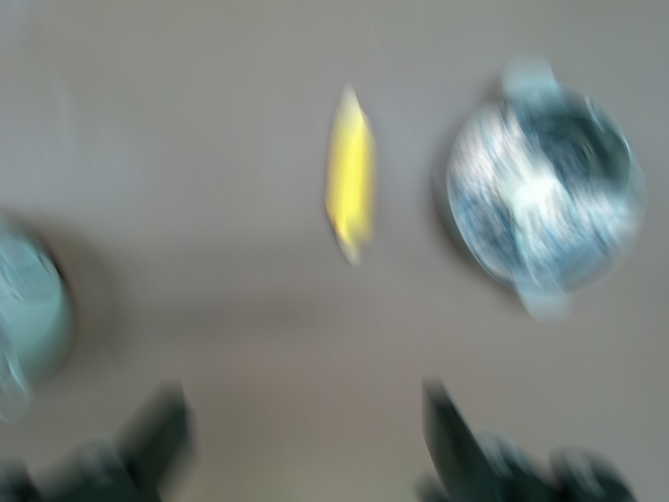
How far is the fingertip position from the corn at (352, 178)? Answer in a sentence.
Measured at the fingertips, my distance to the corn at (352, 178) is 16.6 inches.

